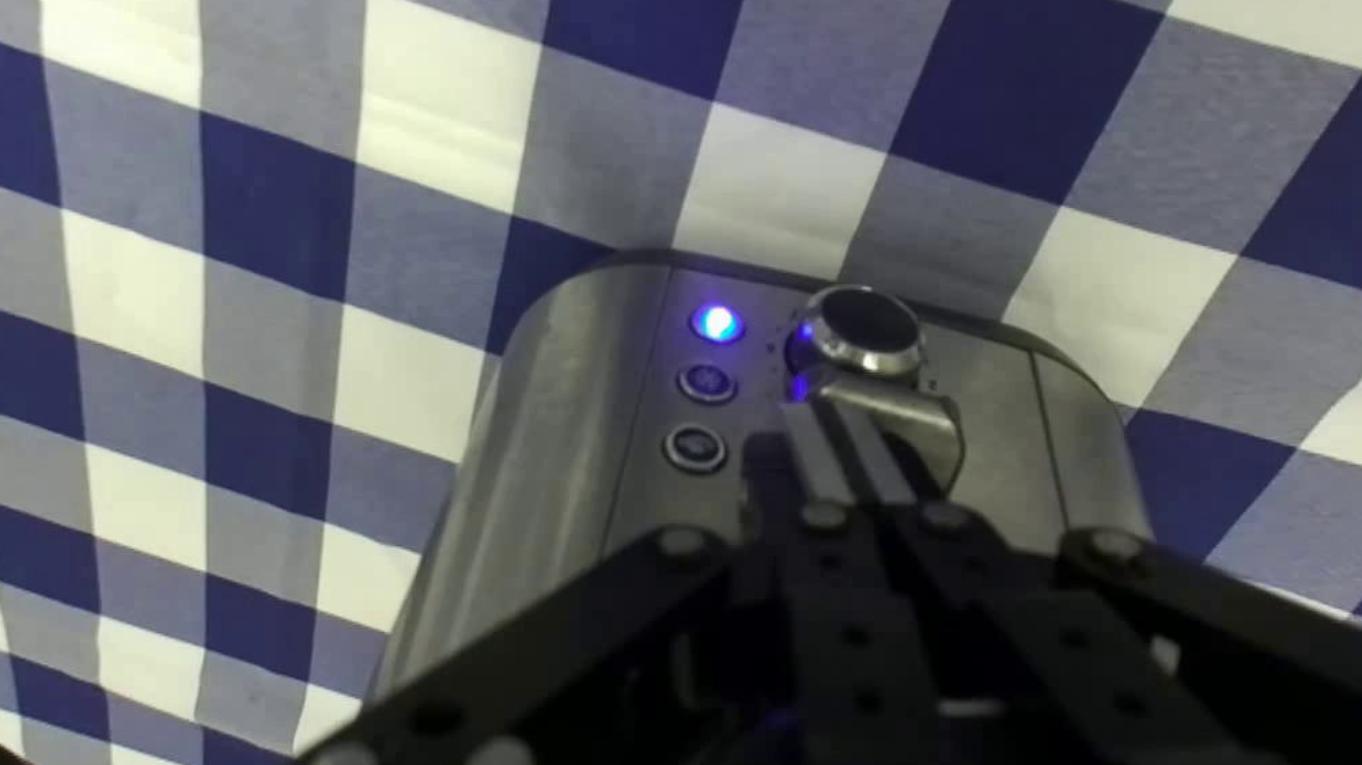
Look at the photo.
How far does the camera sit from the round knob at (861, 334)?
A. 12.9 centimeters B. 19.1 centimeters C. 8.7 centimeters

B.

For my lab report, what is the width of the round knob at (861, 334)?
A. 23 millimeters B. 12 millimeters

A.

